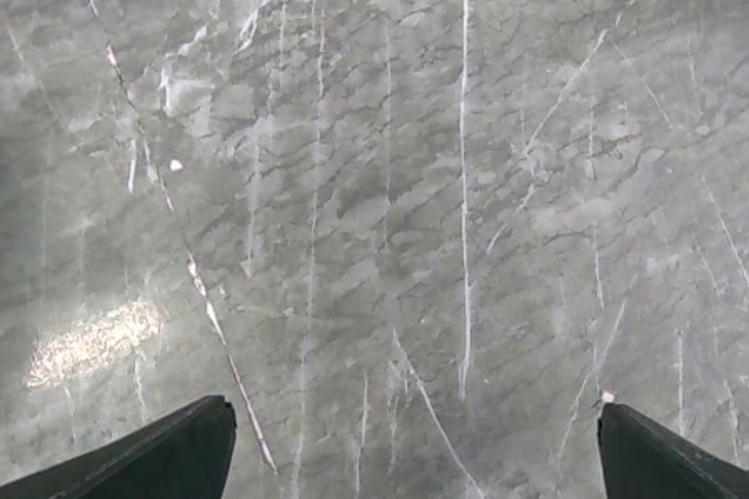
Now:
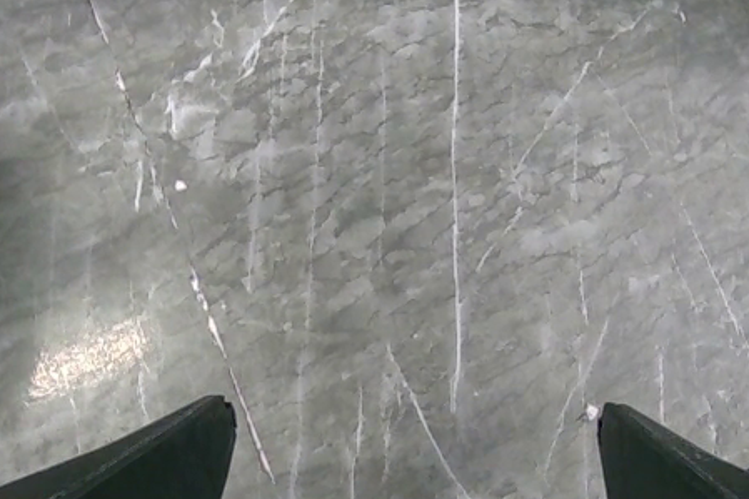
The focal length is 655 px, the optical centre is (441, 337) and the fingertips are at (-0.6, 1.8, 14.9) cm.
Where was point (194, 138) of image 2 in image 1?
[189, 115]
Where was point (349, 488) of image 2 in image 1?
[354, 479]
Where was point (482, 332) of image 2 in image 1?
[493, 317]
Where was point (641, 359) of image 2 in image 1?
[659, 344]
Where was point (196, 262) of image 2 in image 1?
[192, 246]
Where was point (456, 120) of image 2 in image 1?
[464, 93]
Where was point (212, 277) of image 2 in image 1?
[210, 261]
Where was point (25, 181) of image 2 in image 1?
[14, 162]
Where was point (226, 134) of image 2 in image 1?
[222, 110]
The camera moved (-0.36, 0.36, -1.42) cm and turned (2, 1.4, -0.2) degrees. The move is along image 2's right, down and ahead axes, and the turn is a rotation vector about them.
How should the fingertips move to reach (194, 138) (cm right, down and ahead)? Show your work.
Match in image 1: (189, 115)
Lens distortion: small
Corrected for the turn = (189, 115) rotated by (-2, -1.4, 0.2) degrees = (174, 137)
Parallax in x = 174 - 194 = -20 px
Pixels from centre = 174 - 441 = -267 px
Depth = (focal length * move right - pixels from centre * move ahead) / parallax = (655 * (-0.36) - (-267) * (-1.42)) / (-20) = (-235.8 - 379.14) / (-20) = -614.94 / (-20) = 30.7 cm
Right of the camera = (x - centre x) * depth / focal length = (194 - 441) * 30.7 / 655 = -11.6 cm
Down from the camera = (y - centre y) * depth / focal length = (138 - 337) * 30.7 / 655 = -9.3 cm
From the fingertips = (right, down, depth) - fingertips = (-11.6, -9.3, 30.7) - (-0.6, 1.8, 14.9) = (-11.0, -11.1, 15.8) cm
Would closing now pinch that exact spot? no
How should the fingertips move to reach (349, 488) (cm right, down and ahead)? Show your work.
Match in image 1: (354, 479)
Lens distortion: small
Corrected for the turn = (354, 479) rotated by (-2, -1.4, 0.2) degrees = (336, 503)
Parallax in y = 503 - 488 = 15 px
Pixels from centre = 503 - 337 = 166 px
Depth = (focal length * move down - pixels from centre * move ahead) / parallax = (655 * 0.36 - 166 * (-1.42)) / 15 = (235.8 - (-235.72)) / 15 = 471.52 / 15 = 31.4 cm
Right of the camera = (x - centre x) * depth / focal length = (349 - 441) * 31.4 / 655 = -4.4 cm
Down from the camera = (y - centre y) * depth / focal length = (488 - 337) * 31.4 / 655 = 7.2 cm
From the fingertips = (right, down, depth) - fingertips = (-4.4, 7.2, 31.4) - (-0.6, 1.8, 14.9) = (-3.8, 5.4, 16.5) cm
Would closing now pinch that exact spot? no
